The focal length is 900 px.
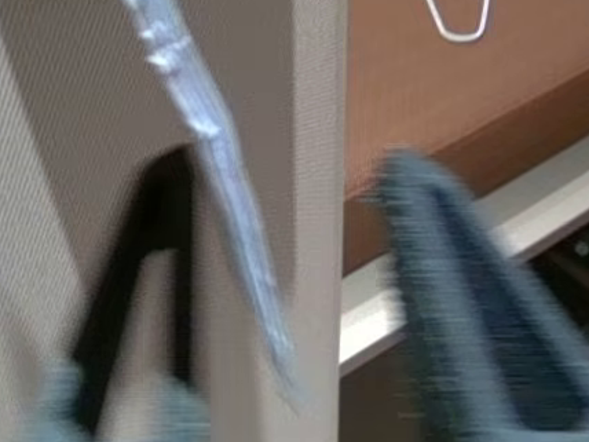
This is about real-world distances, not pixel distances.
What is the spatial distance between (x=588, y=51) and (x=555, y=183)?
105 millimetres

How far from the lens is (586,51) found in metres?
0.70

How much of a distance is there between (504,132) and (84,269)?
47.3 cm

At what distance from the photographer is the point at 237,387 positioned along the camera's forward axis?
1.150 ft

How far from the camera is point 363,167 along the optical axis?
0.62 meters

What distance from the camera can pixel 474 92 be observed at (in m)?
0.66

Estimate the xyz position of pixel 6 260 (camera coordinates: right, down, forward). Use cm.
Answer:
(-7.7, 1.1, 23.3)

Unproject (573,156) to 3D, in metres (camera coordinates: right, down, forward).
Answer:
(0.224, -0.053, 0.747)

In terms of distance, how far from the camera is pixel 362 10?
2.391 feet

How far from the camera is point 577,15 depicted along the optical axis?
0.72 m

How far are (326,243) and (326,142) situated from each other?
0.163 ft

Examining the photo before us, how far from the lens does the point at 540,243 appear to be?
69.8 cm

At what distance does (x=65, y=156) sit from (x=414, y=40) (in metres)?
0.51

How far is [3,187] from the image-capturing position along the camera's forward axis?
21.8 centimetres

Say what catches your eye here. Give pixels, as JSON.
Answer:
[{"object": "sign", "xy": [156, 26]}]
